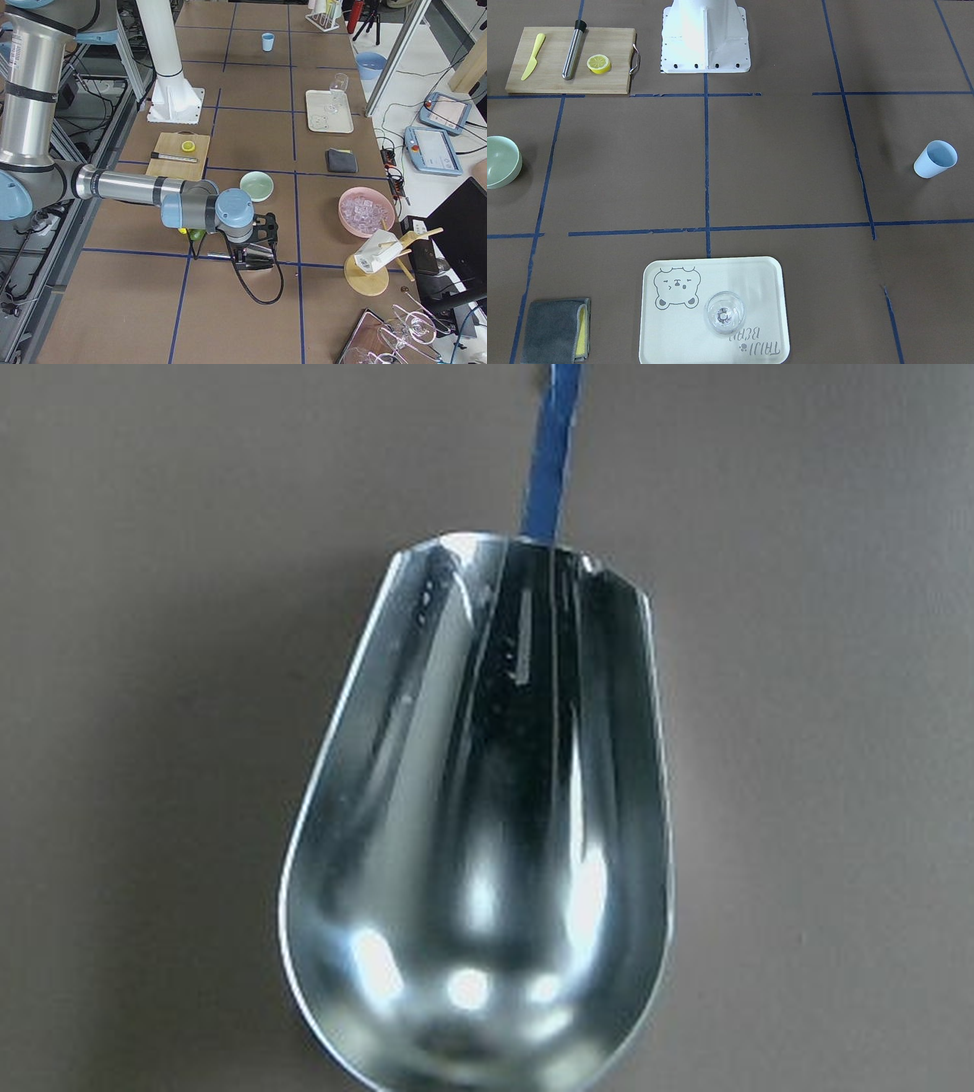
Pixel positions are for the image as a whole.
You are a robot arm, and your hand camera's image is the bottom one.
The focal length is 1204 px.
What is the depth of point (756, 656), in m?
0.335
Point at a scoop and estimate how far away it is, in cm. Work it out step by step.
Pixel: (477, 830)
Edge pixels: (312, 781), (672, 881)
Size in pixels = √((672 - 312)² + (881 - 781)²) = 374 px
True size ≈ 9.7 cm
Depth = focal length × true size / size in pixels = 1204 × 9.7 / 374 = 31.2 cm
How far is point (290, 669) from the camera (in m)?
0.346
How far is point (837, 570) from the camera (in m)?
0.334
